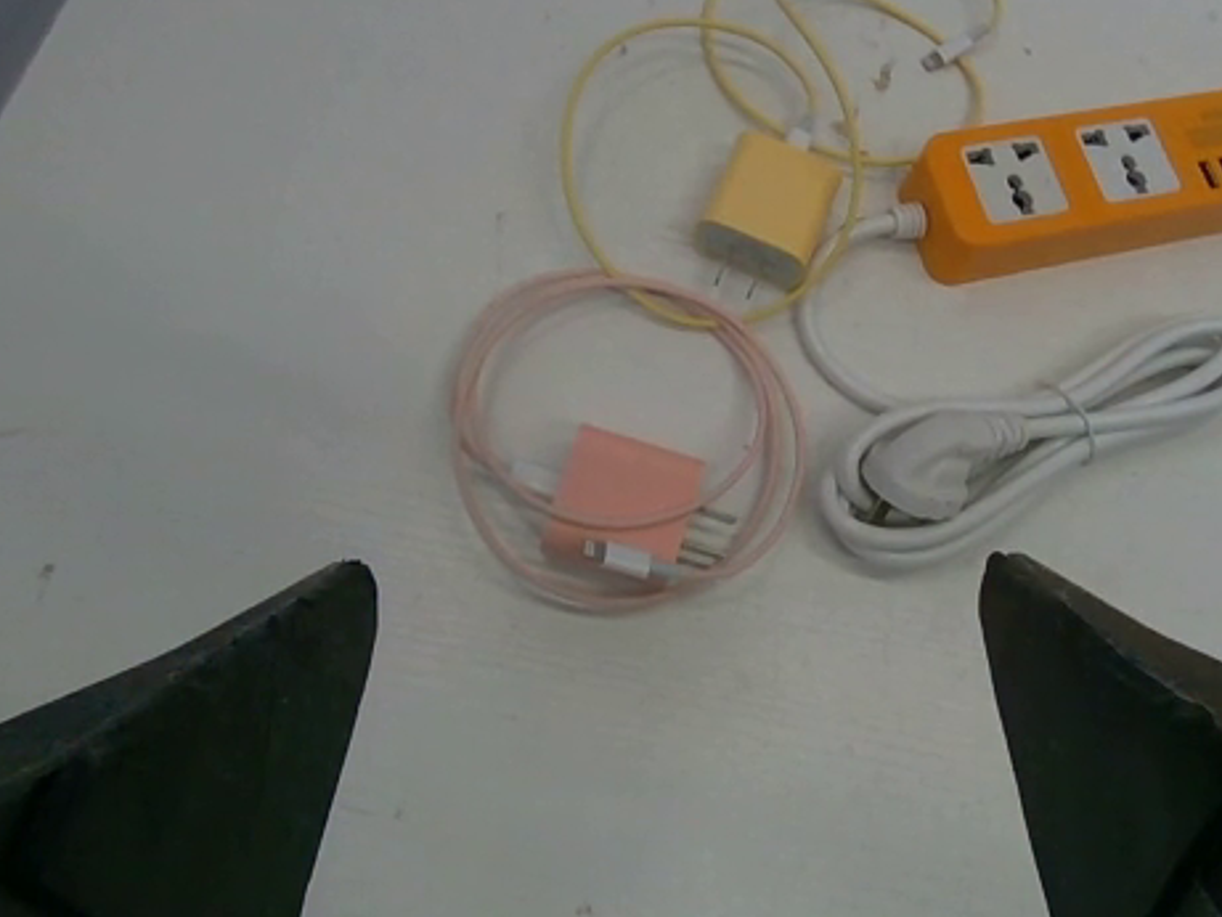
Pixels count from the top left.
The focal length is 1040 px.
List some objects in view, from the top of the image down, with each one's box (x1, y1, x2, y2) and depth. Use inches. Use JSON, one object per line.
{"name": "yellow charger", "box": [694, 130, 843, 292], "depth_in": 14.2}
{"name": "pink cable", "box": [451, 270, 806, 612], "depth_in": 14.1}
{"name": "pink charger", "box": [541, 424, 732, 567], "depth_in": 12.6}

